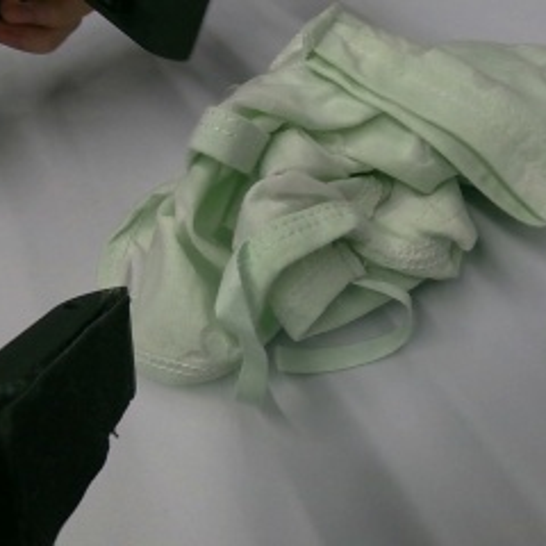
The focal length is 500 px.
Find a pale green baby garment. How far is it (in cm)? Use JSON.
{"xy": [308, 219], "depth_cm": 12.2}
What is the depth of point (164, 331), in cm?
14.3
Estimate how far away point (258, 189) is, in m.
0.12
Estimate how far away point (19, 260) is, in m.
0.20
